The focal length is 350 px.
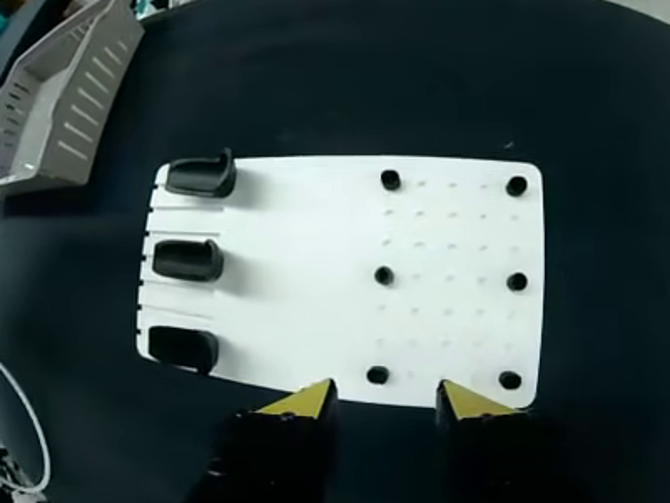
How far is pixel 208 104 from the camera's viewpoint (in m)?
0.28

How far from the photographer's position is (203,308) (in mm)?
243

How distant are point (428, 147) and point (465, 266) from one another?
0.284 ft

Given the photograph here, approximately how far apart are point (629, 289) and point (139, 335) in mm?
376

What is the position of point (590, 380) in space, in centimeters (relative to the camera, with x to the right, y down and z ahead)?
(16.6, 8.8, 17.7)

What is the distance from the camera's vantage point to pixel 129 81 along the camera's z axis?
0.33 metres

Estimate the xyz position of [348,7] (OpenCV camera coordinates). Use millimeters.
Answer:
(4, -224, 269)

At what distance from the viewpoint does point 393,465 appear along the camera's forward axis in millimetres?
203

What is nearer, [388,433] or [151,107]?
[388,433]

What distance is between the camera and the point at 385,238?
0.22 meters

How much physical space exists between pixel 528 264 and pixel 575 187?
0.230 feet

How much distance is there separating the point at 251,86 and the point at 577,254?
0.29m

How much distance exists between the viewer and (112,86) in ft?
1.06

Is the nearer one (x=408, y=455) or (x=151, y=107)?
(x=408, y=455)

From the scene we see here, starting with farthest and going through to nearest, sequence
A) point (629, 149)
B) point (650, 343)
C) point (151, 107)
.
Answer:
1. point (151, 107)
2. point (629, 149)
3. point (650, 343)

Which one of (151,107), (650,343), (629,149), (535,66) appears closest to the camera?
(650,343)

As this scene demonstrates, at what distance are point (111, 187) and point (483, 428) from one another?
0.37m

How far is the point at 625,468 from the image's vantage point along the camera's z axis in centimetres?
15.5

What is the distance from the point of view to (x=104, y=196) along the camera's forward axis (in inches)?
11.99

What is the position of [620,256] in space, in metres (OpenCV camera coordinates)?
(0.193, 0.004, 0.183)

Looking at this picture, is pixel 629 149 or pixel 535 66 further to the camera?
pixel 535 66

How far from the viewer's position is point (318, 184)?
23.5 cm

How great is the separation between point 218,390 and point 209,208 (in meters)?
0.14
